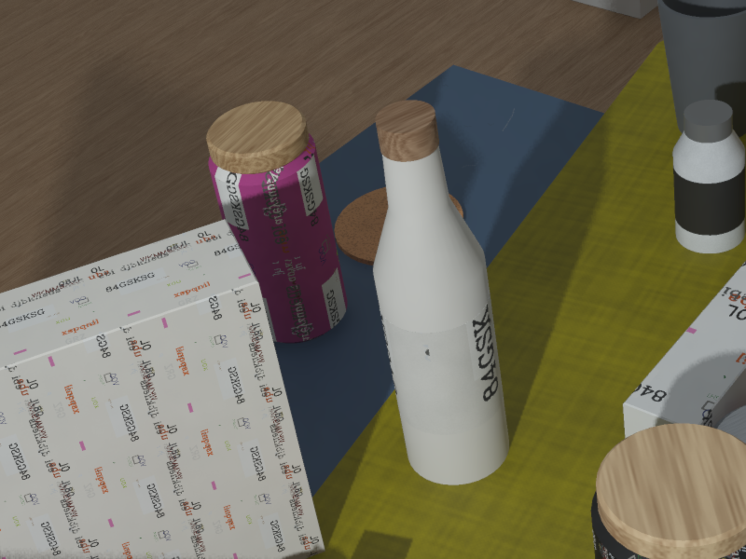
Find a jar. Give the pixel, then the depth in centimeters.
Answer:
(279, 215), 93.8 centimeters

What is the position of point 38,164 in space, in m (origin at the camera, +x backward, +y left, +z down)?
(-2.644, 0.569, -0.196)

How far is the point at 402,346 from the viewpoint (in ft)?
2.729

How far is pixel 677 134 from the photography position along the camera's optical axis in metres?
1.128

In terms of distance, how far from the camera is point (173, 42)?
291.3 cm

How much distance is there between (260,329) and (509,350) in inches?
10.00

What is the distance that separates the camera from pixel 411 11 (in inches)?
112.97

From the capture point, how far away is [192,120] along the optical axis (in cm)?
268.2

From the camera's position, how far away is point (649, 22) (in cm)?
271.1

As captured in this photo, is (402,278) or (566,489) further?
(566,489)

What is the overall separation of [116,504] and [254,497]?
74mm

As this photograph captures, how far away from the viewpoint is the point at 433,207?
78.7 cm

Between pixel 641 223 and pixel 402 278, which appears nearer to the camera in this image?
pixel 402 278

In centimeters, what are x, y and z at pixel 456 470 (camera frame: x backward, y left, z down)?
(-88.0, -4.7, 10.9)

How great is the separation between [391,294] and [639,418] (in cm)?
16.1

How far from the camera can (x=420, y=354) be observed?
2.718 feet

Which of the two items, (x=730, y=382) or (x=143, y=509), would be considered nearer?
(x=143, y=509)

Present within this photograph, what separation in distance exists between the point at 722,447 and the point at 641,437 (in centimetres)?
3.8
